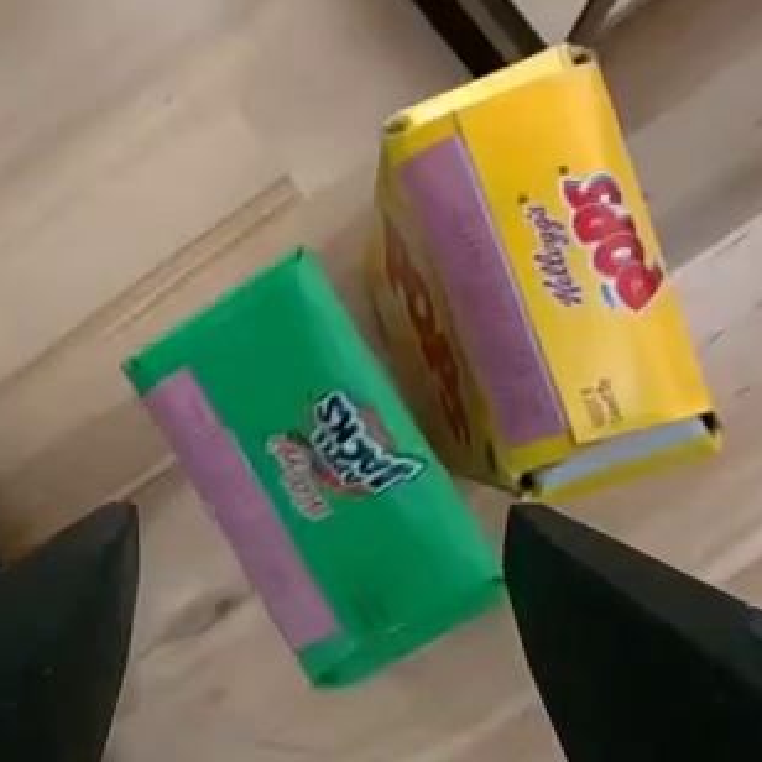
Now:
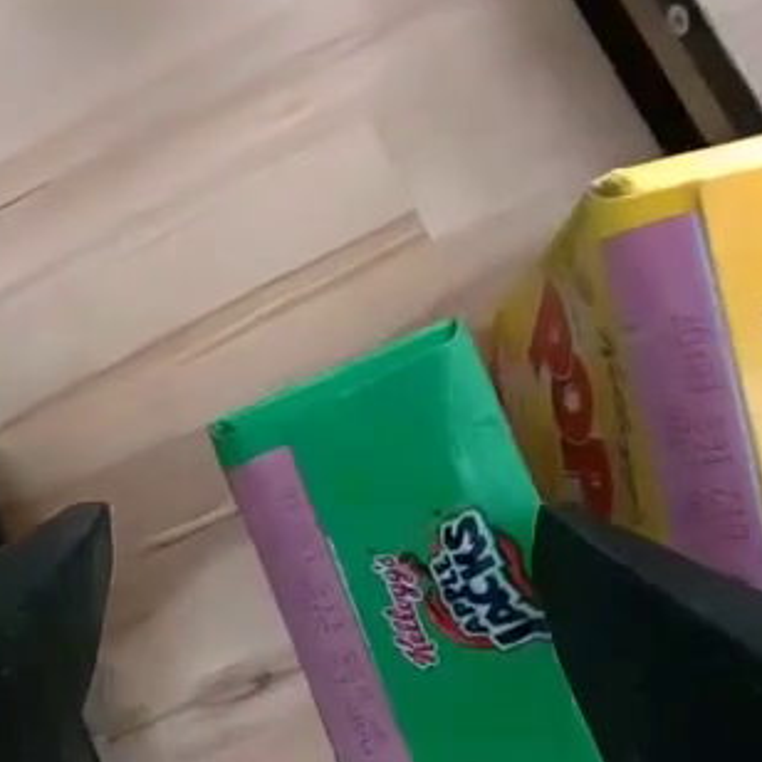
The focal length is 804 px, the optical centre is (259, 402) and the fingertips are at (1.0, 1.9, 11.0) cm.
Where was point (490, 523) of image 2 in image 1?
[352, 399]
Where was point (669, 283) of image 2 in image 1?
[447, 191]
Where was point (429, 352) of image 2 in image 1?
[285, 273]
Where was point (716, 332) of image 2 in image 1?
[486, 222]
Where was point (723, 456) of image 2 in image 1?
[505, 314]
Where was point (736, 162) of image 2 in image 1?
[482, 92]
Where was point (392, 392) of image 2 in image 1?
[262, 309]
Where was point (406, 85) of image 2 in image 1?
[263, 66]
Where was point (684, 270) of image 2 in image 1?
[456, 180]
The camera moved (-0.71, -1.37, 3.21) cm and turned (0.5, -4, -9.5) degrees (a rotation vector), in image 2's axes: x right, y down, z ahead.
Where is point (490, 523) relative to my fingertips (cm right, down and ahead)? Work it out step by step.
Same point in image 1: (352, 399)
Lens distortion: small
Without the rotation = (352, 399) rotated by (-0.5, 4, 9.5) degrees = (408, 426)
Parallax in y = 426 - 523 = -97 px
Pixels from centre = 426 - 402 = 24 px
Depth = (focal length * move down - pixels from centre * move ahead) / parallax = (804 * (-1.37) - 24 * 3.21) / (-97) = (-1101.48 - 77.04) / (-97) = -1178.52 / (-97) = 12.1 cm
Right of the camera = (x - centre x) * depth / focal length = (490 - 259) * 12.1 / 804 = 3.5 cm
Down from the camera = (y - centre y) * depth / focal length = (523 - 402) * 12.1 / 804 = 1.8 cm
From the fingertips = (right, down, depth) - fingertips = (3.5, 1.8, 12.1) - (1.0, 1.9, 11.0) = (2.5, -0.1, 1.1) cm
Between the fingers? maybe
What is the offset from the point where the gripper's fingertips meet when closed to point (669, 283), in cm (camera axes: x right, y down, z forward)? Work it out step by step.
Same point in image 1: (447, 191)
Lens distortion: small
Without the rotation = (447, 191) rotated by (-0.5, 4, 9.5) degrees = (539, 233)
Parallax in x = 539 - 669 = -130 px
Pixels from centre = 539 - 259 = 280 px
Depth = (focal length * move right - pixels from centre * move ahead) / parallax = (804 * (-0.71) - 280 * 3.21) / (-130) = (-570.84 - 898.8) / (-130) = -1469.64 / (-130) = 11.3 cm
Right of the camera = (x - centre x) * depth / focal length = (669 - 259) * 11.3 / 804 = 5.8 cm
Down from the camera = (y - centre y) * depth / focal length = (283 - 402) * 11.3 / 804 = -1.7 cm
From the fingertips = (right, down, depth) - fingertips = (5.8, -1.7, 11.3) - (1.0, 1.9, 11.0) = (4.8, -3.6, 0.3) cm
Between the fingers? no
